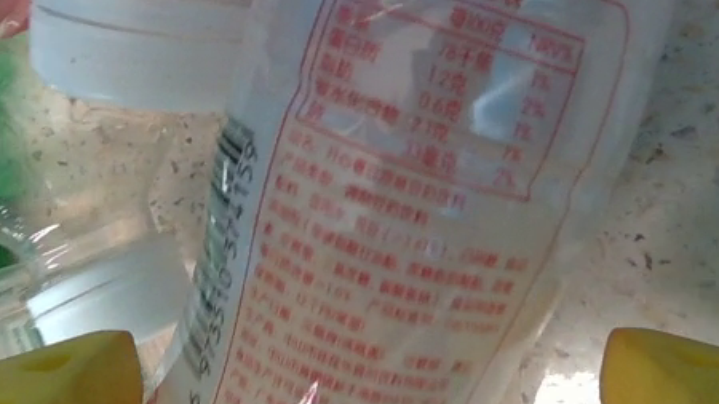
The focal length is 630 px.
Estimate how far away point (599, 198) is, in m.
0.075
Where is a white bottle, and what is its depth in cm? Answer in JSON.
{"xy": [462, 8], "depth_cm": 6.4}
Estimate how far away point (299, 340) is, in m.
0.072
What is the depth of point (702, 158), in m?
0.100
